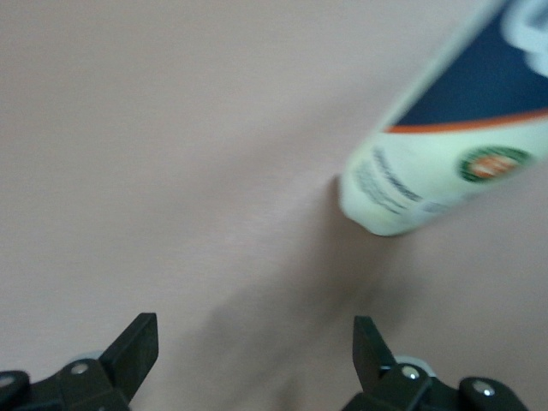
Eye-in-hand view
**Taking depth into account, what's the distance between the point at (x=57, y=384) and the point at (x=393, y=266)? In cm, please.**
around 21.9 cm

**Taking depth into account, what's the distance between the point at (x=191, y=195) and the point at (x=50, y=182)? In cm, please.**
around 9.2 cm

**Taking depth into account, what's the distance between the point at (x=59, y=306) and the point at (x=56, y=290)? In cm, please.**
around 1.0 cm

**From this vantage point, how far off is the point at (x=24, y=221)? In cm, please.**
around 20.8 cm

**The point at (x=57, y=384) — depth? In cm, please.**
around 9.8 cm

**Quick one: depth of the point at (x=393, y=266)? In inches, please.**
around 10.0 in

